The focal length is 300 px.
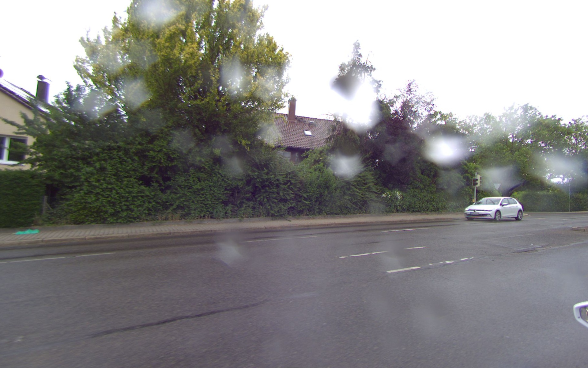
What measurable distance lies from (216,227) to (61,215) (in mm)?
5680

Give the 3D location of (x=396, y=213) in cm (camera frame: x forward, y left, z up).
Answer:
(1967, -653, -169)

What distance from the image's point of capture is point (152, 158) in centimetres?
1259

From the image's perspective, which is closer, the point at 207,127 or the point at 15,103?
the point at 207,127

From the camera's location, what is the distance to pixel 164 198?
13084mm

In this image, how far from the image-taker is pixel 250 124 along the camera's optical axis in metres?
15.2

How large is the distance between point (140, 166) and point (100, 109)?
2562 millimetres

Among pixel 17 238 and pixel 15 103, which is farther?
pixel 15 103

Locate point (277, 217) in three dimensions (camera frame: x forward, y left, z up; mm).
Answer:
(15427, 946, -1555)

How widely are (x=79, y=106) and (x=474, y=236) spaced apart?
14640 millimetres

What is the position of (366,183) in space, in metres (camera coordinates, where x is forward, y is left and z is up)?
(18.54, -4.34, 0.16)

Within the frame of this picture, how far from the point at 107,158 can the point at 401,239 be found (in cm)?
1122

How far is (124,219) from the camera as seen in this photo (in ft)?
39.7

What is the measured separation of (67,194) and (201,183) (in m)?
4.96

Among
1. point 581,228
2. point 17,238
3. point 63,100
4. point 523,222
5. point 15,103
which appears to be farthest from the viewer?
point 15,103

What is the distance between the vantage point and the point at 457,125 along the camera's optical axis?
174 ft

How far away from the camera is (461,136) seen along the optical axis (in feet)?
156

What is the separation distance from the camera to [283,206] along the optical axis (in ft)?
50.6

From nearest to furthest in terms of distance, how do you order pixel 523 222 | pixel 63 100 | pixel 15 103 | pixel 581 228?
1. pixel 63 100
2. pixel 581 228
3. pixel 523 222
4. pixel 15 103

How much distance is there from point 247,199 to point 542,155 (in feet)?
147

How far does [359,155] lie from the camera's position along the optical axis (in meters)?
21.3

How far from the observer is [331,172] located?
19.1 metres

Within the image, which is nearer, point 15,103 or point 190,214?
point 190,214
